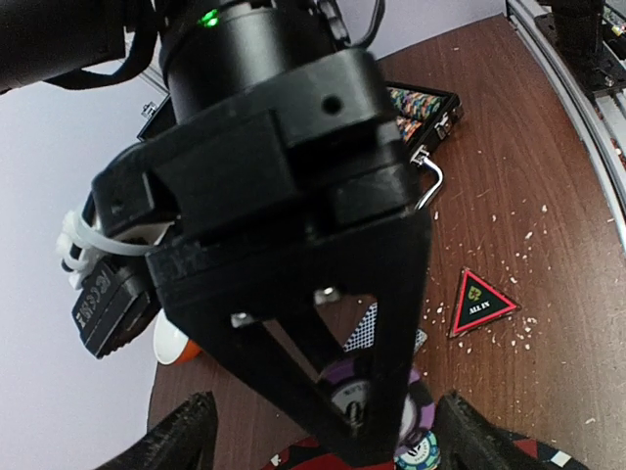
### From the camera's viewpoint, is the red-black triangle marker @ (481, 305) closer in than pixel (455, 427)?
no

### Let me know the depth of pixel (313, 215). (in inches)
2.6 in

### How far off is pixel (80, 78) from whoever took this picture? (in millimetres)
94 mm

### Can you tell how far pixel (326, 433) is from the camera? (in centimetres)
8.7 cm

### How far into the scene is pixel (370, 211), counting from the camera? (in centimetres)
6.1 cm

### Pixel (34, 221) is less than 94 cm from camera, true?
yes

